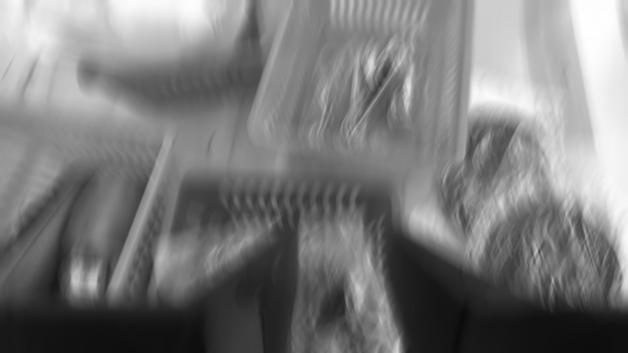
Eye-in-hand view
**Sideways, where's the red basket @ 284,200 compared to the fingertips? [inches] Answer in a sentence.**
I'd say 1.1 inches to the left.

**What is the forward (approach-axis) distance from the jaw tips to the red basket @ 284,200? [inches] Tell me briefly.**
Roughly 2.4 inches ahead of the tips.

